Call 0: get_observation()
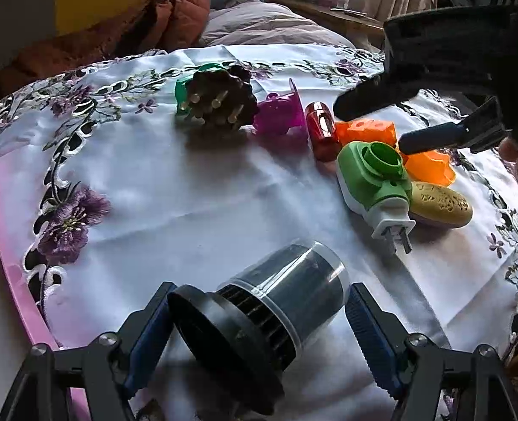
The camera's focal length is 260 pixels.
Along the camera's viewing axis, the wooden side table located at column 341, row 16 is 78.3 cm out.
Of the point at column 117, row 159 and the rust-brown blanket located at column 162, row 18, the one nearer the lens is the point at column 117, row 159.
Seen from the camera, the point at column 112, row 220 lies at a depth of 15.1 cm.
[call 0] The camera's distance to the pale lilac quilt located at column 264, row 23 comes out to 52.3 cm.
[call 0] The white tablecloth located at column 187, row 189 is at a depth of 17.6 cm.
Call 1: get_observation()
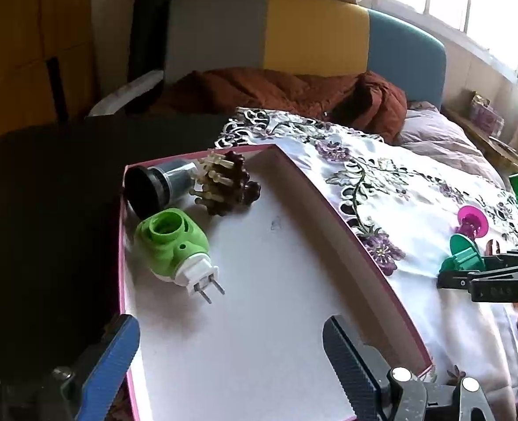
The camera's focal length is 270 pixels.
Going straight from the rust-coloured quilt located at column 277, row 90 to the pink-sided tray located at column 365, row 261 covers 68.9 cm.
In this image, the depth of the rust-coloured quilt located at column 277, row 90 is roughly 76.7 cm.
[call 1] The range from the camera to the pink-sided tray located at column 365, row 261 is 21.3 cm.
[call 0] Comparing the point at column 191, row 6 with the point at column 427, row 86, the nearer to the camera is the point at column 427, row 86.
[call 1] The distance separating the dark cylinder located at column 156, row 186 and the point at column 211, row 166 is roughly 5.7 cm.
